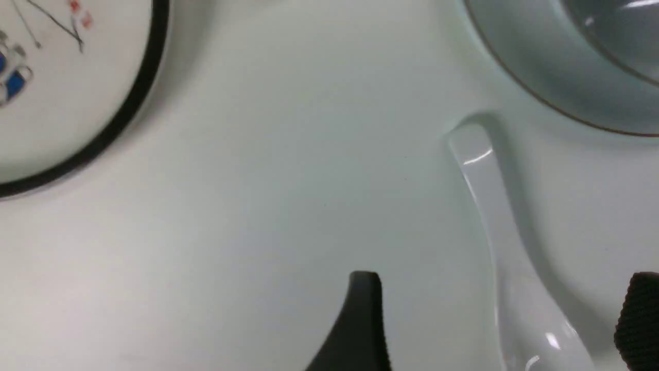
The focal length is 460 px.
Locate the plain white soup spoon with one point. (494,216)
